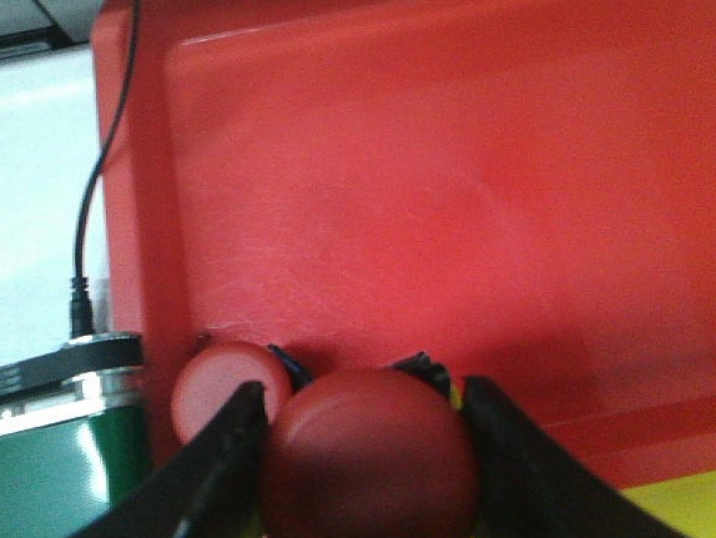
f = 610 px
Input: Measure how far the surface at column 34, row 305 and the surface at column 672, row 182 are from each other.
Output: 30.0 centimetres
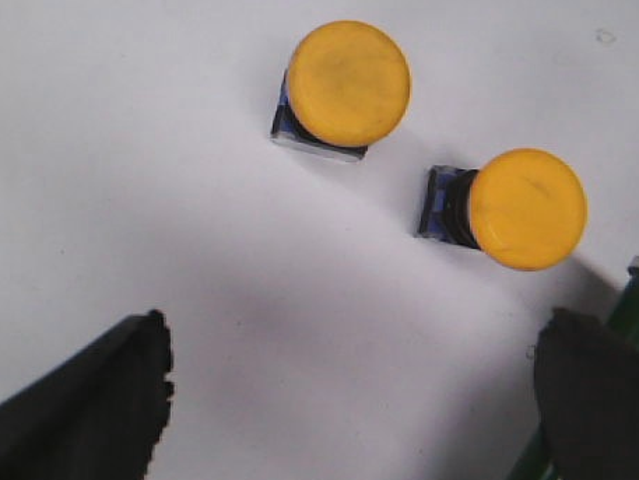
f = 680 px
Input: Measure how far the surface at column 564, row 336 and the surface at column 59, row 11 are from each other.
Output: 23.4 centimetres
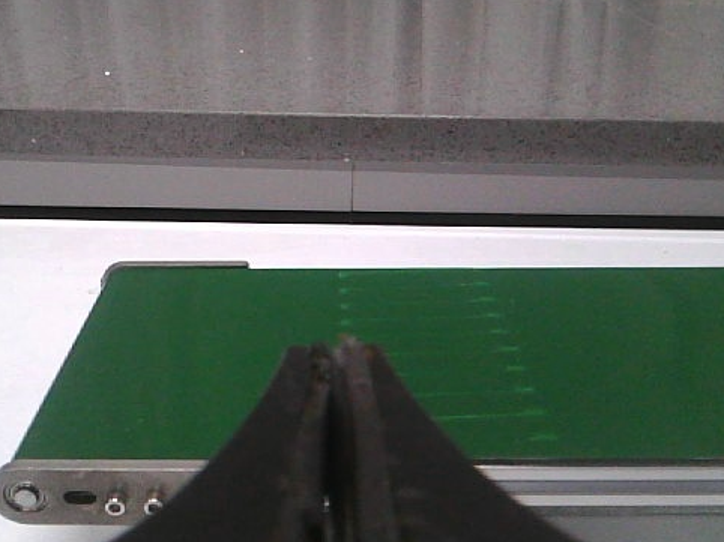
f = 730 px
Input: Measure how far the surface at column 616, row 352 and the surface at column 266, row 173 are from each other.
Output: 34.3 centimetres
